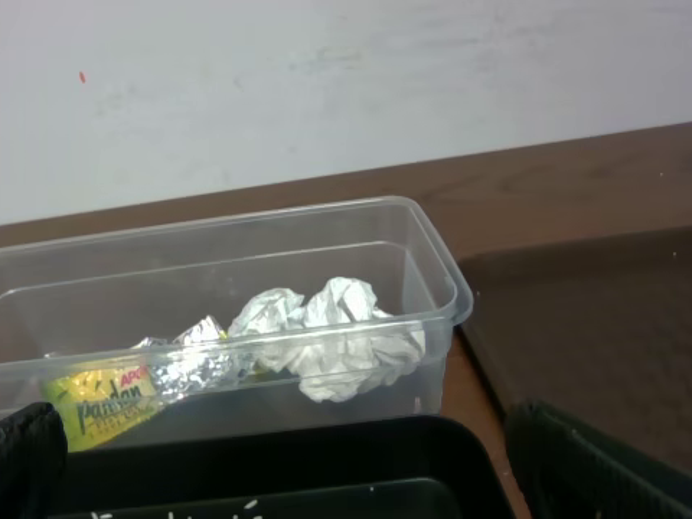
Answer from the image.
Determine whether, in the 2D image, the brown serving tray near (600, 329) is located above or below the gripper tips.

above

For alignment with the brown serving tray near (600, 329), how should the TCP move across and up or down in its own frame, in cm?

right 22.1 cm, down 11.3 cm

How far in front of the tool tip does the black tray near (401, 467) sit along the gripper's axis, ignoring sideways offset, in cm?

approx. 10.4 cm

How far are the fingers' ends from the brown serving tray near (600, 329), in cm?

approx. 31.7 cm

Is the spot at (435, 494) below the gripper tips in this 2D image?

yes

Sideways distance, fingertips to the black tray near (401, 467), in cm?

right 6.4 cm

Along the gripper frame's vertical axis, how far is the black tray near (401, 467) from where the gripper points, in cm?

down 13.7 cm

